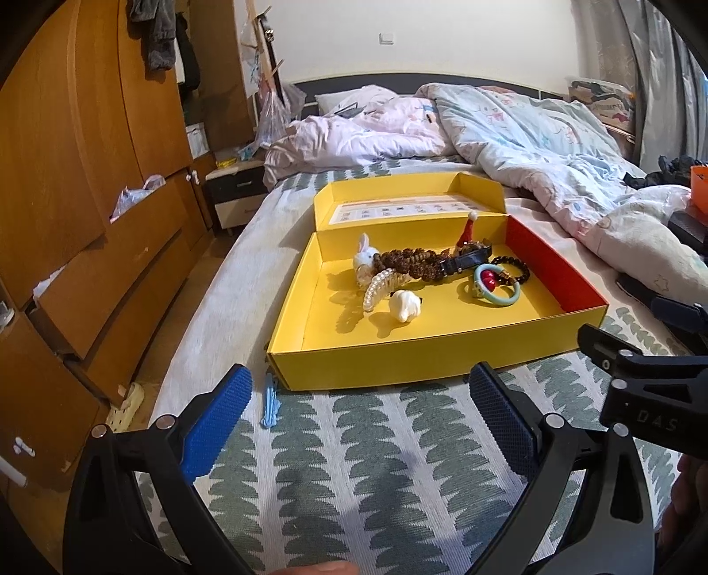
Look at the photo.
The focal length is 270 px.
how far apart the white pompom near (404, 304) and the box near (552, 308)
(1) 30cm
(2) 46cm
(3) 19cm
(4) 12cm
3
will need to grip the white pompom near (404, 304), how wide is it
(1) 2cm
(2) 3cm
2
